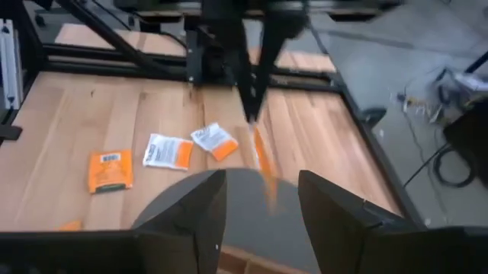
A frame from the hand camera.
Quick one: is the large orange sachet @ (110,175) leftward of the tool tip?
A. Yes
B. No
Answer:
A.
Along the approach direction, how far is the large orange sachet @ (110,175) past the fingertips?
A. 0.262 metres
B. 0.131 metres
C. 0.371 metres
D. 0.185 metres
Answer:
A.
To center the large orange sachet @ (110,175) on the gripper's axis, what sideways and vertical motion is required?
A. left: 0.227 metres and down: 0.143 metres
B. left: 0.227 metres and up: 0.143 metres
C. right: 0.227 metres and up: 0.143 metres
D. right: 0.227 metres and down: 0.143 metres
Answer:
A.
